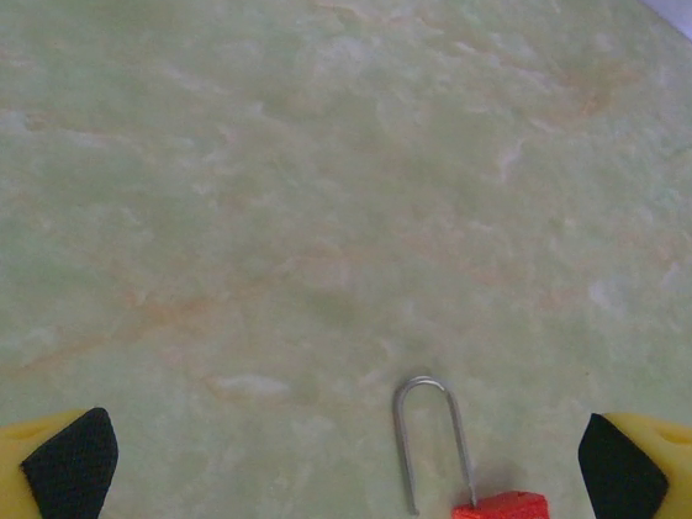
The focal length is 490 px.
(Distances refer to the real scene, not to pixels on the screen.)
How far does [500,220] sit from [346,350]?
0.415 feet

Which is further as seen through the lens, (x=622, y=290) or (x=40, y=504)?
(x=622, y=290)

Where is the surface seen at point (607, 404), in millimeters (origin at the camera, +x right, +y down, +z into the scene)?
(148, 82, 274)

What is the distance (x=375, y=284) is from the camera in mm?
235

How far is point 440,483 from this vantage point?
0.717ft

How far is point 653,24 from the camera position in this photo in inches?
16.90

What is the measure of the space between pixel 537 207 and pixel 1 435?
0.938 feet

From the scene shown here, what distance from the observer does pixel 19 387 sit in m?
0.165

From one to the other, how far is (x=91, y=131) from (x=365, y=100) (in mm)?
139

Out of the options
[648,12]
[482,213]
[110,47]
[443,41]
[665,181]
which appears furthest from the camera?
[648,12]

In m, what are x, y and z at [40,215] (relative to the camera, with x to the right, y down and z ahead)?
(-0.117, -0.017, 0.183)

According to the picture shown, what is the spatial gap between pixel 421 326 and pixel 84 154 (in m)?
0.168

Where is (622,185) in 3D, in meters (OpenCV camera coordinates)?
(0.195, -0.052, 0.340)

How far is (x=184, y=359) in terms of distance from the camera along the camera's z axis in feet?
0.623

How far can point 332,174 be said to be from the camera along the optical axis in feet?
0.797

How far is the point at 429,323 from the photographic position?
0.791 ft

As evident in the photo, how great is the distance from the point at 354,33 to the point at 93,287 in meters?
0.198

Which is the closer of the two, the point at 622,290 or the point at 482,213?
the point at 482,213

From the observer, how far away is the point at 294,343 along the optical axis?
8.25 inches

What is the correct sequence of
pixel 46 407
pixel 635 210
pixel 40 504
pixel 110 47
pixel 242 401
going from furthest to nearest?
pixel 635 210
pixel 110 47
pixel 242 401
pixel 46 407
pixel 40 504

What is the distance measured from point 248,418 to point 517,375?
5.60 inches

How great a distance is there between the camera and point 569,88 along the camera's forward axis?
348mm

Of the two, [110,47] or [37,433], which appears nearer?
[37,433]
